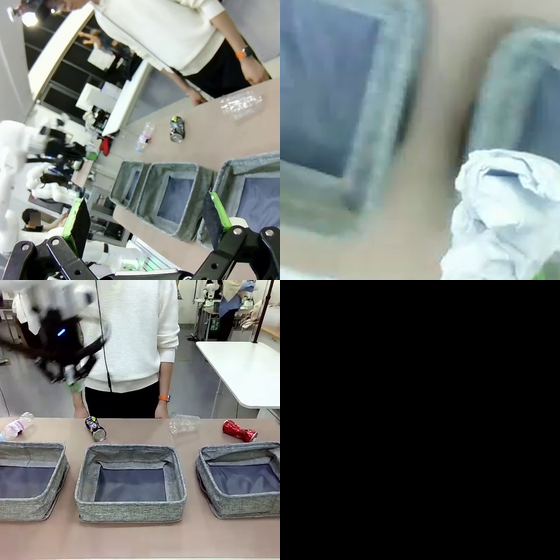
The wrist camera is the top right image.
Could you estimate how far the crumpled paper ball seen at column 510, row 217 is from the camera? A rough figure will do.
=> Roughly 0.12 metres from the viewpoint.
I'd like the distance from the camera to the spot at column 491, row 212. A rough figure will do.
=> It's 0.12 metres away.
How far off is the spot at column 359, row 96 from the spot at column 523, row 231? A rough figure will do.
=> The distance is about 0.35 metres.
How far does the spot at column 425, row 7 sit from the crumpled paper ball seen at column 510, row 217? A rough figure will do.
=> Somewhere around 0.34 metres.
